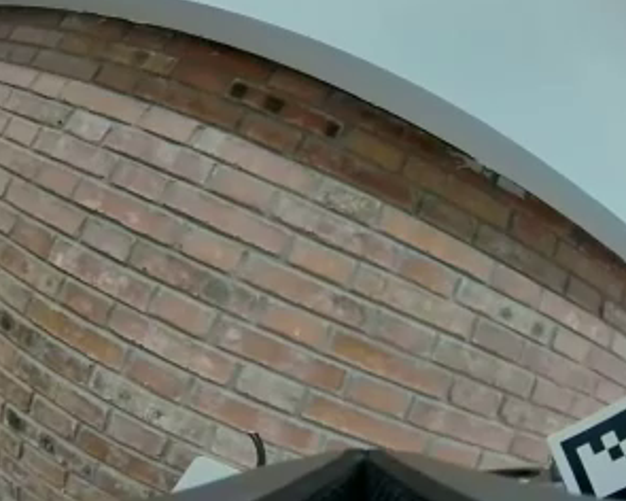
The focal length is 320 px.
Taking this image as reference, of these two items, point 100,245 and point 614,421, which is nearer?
point 614,421

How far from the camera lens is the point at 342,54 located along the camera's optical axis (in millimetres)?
462

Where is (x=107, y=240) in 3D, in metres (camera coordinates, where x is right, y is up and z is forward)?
(-0.365, 0.025, 0.540)

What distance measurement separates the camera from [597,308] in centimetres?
53.1

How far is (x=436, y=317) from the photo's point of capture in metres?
0.525

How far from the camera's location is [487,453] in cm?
47.8

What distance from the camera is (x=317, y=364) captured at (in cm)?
50.8

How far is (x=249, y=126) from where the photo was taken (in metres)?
0.581

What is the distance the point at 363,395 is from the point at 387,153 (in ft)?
1.426

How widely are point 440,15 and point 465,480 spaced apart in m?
0.647

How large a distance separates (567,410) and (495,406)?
196 mm

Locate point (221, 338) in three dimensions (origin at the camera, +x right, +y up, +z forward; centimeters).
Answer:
(-15.2, -14.1, 51.3)

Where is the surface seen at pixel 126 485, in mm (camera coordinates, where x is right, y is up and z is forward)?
(-358, -406, 461)

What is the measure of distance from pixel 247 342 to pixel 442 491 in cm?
48.1

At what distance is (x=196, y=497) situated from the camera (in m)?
0.064

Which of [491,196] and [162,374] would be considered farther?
[491,196]

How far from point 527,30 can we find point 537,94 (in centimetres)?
15.6

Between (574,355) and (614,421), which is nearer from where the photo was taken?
(614,421)

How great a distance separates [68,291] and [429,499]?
65.9cm

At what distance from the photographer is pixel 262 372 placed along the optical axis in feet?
1.653

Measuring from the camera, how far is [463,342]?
517mm
